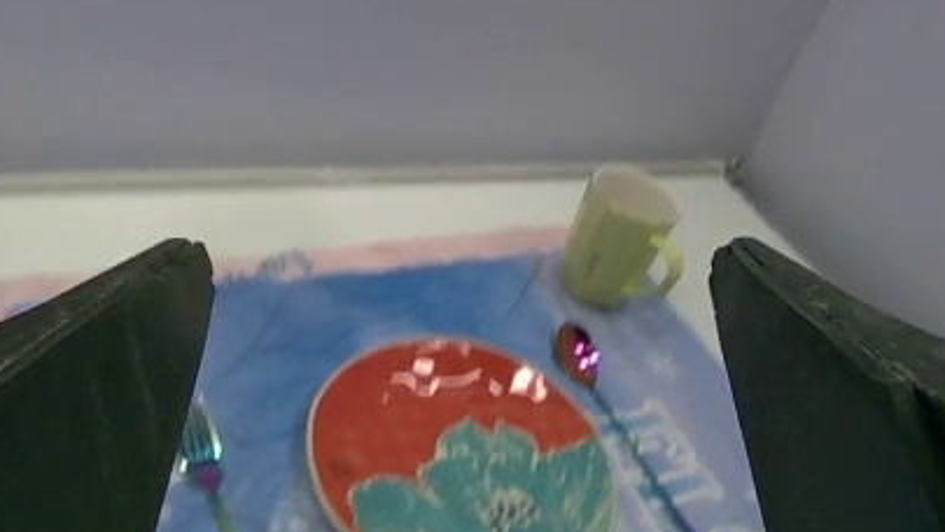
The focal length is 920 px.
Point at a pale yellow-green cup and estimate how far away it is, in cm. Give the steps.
Position in the image: (626, 211)
Edges: (623, 164), (623, 302)
Span in pixels = 302 − 164 = 138 px
True span ≈ 12.3 cm
Depth = focal length × true span / span in pixels = 920 × 12.3 / 138 = 82.0 cm
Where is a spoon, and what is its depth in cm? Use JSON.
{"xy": [575, 351], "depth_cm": 74.7}
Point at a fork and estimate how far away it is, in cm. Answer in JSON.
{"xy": [201, 449], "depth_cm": 57.3}
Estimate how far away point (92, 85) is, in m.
0.733
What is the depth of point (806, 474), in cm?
10.8
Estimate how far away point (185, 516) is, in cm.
53.4
